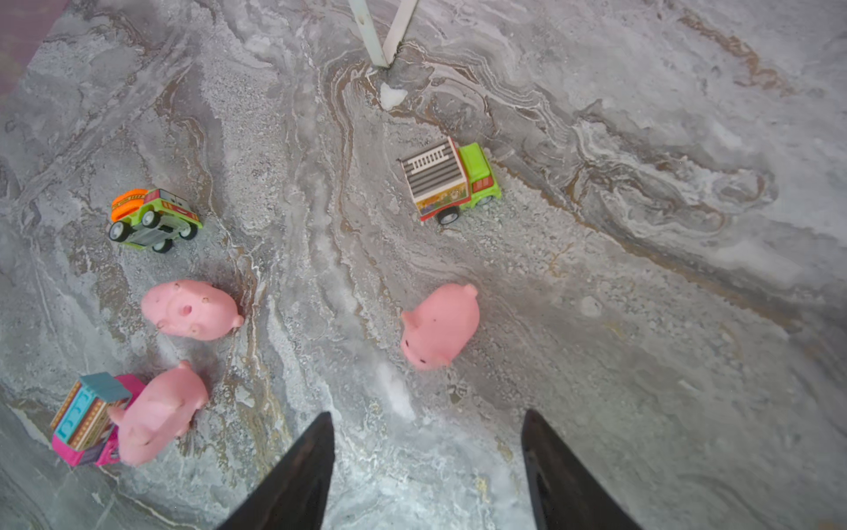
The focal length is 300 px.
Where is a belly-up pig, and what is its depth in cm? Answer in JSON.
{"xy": [190, 309], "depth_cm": 17.7}
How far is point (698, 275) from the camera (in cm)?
15.2
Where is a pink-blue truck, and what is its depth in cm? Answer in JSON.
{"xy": [91, 417], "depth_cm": 16.4}
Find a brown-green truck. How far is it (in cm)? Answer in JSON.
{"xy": [451, 181], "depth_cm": 14.7}
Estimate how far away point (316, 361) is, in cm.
18.0
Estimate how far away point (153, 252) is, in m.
0.219
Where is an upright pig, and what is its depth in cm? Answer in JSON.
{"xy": [440, 326], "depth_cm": 14.6}
